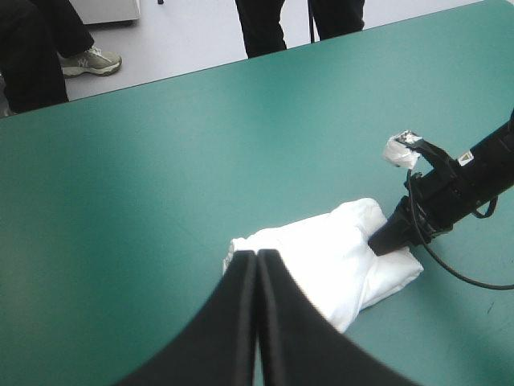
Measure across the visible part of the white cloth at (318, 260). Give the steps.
True size ≈ 13.4 cm
Edge pixels: (292, 224), (357, 315)
Apparent size = √((357 - 292)² + (315 - 224)²) = 112 px
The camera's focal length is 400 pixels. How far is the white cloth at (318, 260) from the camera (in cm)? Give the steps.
Depth = focal length × true size / apparent size = 400 × 13.4 / 112 = 47.9 cm
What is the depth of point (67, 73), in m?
1.68
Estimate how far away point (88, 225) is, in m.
0.53
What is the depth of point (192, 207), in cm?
54.7
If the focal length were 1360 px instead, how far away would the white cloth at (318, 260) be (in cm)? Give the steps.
Depth = focal length × true size / apparent size = 1360 × 13.4 / 112 = 162.7 cm
